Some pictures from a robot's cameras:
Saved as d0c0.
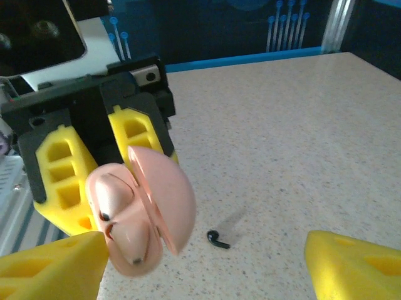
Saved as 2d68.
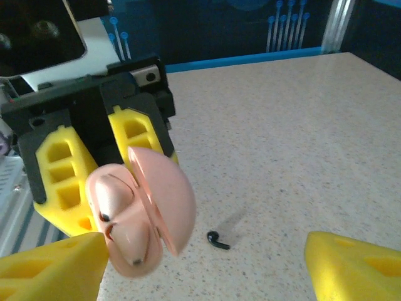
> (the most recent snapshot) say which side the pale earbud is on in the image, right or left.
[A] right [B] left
B
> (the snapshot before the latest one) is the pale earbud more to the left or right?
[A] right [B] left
B
